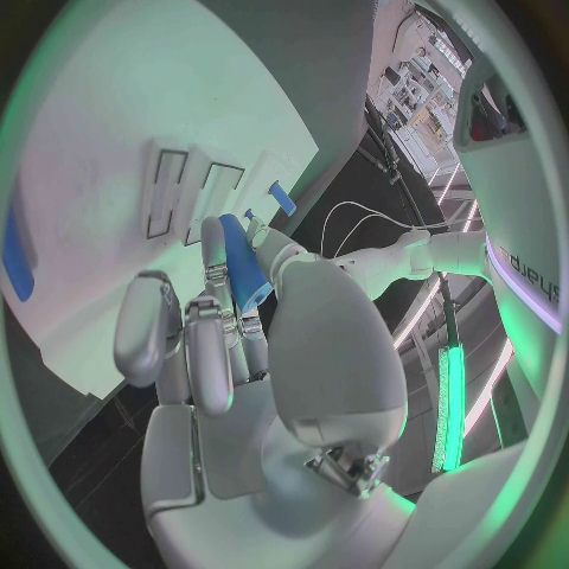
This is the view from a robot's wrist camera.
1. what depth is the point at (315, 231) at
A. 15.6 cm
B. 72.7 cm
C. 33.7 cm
B
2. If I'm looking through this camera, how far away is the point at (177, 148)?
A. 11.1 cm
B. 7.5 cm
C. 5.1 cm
B
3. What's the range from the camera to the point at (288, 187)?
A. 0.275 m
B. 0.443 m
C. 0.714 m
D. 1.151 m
A
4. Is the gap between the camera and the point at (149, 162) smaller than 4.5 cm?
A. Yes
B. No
B
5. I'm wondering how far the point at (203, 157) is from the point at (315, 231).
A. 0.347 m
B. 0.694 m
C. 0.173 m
B
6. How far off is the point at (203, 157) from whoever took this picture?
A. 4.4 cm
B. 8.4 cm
B
